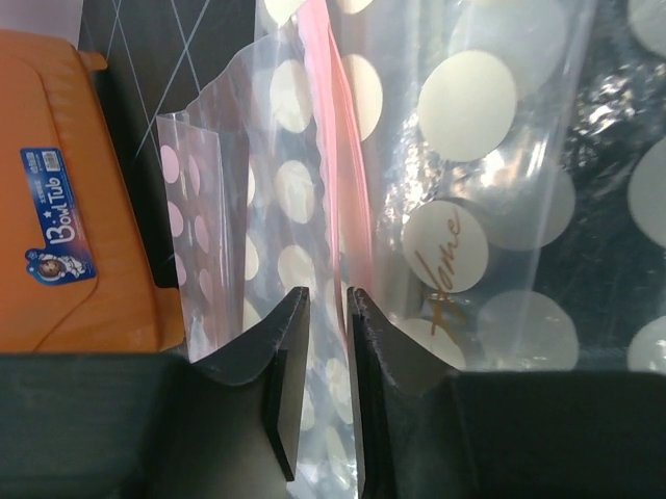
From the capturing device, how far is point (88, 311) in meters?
0.32

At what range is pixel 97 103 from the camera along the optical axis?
383mm

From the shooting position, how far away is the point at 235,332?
10.71 inches

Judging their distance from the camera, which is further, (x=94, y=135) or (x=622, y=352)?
(x=94, y=135)

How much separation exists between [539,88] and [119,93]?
40.9 centimetres

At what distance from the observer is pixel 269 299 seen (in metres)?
0.22

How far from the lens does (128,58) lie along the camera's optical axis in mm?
354

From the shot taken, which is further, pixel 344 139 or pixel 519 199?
pixel 344 139

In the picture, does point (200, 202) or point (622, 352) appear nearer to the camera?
point (622, 352)

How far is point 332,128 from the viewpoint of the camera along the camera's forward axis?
6.08 inches

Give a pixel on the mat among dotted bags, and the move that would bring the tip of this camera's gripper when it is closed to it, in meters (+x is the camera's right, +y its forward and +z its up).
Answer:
[468, 103], offset (0.041, -0.034, 0.060)

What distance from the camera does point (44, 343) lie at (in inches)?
11.60

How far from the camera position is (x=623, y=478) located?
0.03 meters

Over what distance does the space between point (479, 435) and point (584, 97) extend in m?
0.10

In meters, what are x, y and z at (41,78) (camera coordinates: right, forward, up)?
(-0.257, 0.354, 0.150)

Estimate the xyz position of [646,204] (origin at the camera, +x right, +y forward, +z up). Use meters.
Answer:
(0.072, 0.093, 0.010)

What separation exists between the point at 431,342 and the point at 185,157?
0.715 feet

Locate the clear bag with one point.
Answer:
(223,208)

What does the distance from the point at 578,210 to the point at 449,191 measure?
0.119 ft
